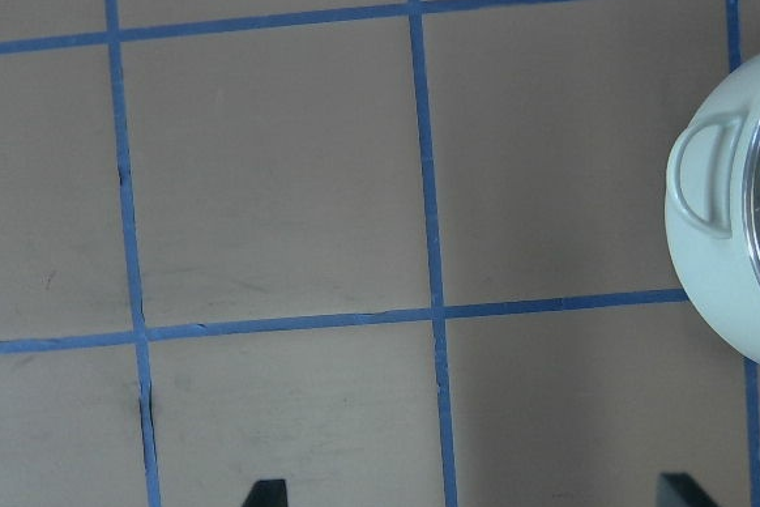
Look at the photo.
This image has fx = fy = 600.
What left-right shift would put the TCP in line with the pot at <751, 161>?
right: 171 millimeters
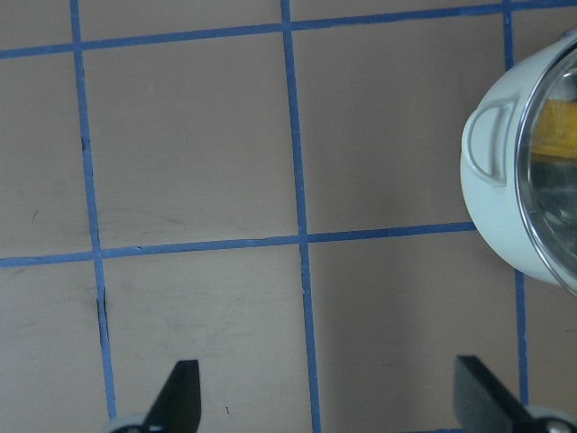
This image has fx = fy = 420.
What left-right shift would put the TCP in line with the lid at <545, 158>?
right: 228 millimeters
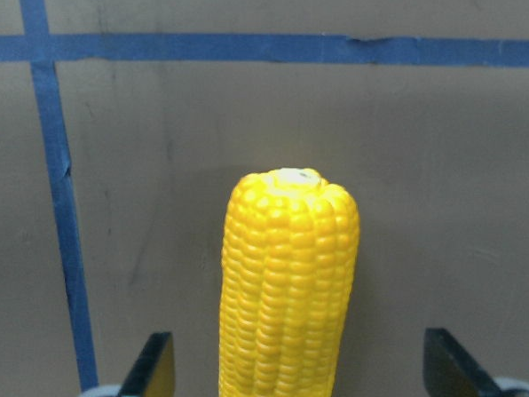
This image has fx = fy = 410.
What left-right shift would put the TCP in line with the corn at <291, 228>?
left: 4 millimeters
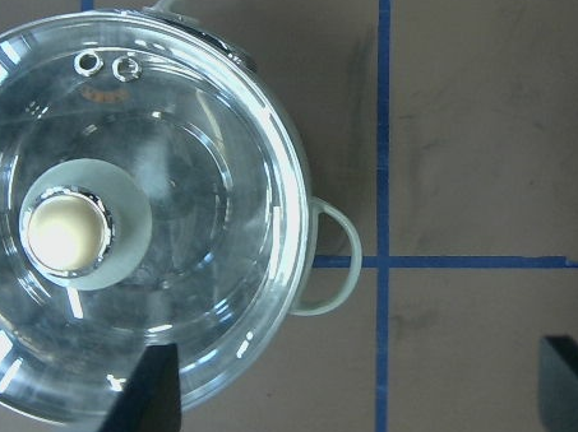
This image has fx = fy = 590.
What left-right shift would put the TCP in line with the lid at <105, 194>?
left: 116 millimeters
